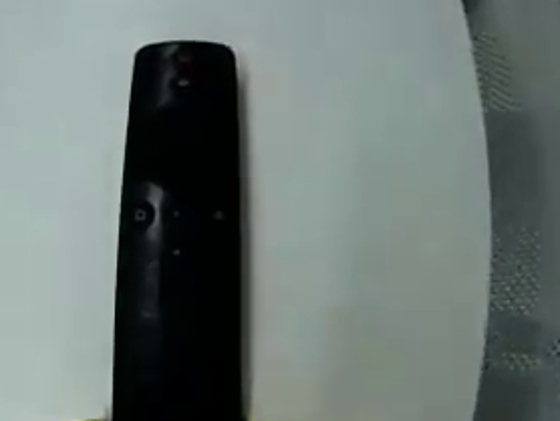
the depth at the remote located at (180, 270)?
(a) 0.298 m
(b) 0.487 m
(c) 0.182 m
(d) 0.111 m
d
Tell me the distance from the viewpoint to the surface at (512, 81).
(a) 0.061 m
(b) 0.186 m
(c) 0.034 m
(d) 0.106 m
b
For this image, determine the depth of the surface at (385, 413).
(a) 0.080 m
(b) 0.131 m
b
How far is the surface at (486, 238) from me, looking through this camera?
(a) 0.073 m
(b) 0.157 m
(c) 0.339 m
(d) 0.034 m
b
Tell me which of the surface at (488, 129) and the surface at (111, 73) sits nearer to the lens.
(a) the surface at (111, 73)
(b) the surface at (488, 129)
a
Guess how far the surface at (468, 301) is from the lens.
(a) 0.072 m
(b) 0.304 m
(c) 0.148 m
c
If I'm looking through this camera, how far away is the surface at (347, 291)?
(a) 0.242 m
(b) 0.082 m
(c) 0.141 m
c
